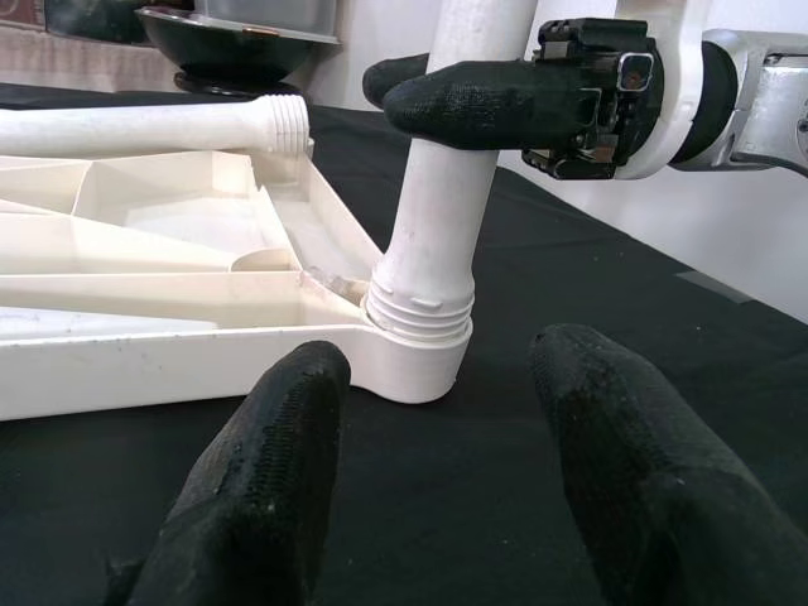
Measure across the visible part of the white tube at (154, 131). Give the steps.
Real size ≈ 3.3 cm
Edge pixels: (154, 106), (154, 151)
Size in the image = 151 - 106 = 45 px
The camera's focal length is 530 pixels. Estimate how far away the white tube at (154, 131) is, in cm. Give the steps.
Depth = focal length · real size / size in the image = 530 · 3.3 / 45 = 38.9 cm
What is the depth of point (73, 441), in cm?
21.0
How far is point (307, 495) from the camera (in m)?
0.069
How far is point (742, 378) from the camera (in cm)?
35.4
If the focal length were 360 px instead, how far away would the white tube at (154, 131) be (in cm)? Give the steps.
Depth = focal length · real size / size in the image = 360 · 3.3 / 45 = 26.4 cm
